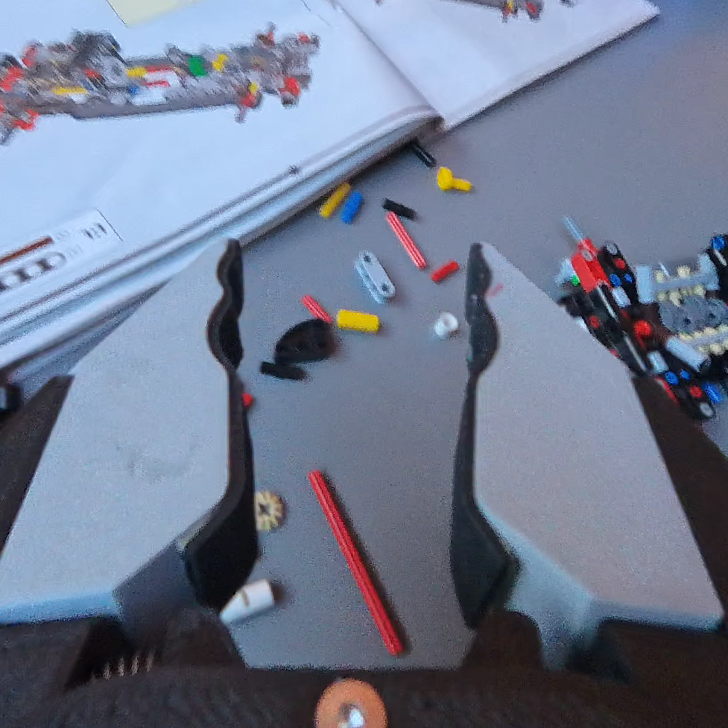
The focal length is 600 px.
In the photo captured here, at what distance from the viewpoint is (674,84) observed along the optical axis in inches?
15.69

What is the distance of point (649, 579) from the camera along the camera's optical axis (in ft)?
0.222

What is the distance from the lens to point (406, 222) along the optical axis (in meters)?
0.285

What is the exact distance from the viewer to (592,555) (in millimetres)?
70

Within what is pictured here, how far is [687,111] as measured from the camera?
1.272 feet

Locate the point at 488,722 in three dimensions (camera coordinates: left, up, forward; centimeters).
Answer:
(-1.0, -2.9, 5.4)

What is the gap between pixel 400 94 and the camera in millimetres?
291

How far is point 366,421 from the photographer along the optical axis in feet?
0.782

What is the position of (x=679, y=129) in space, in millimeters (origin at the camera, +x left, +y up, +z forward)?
(-205, 155, 377)

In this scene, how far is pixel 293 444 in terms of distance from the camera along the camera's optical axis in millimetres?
227

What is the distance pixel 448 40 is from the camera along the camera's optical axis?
0.345 metres

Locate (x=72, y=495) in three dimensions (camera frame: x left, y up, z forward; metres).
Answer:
(0.036, -0.015, 0.075)
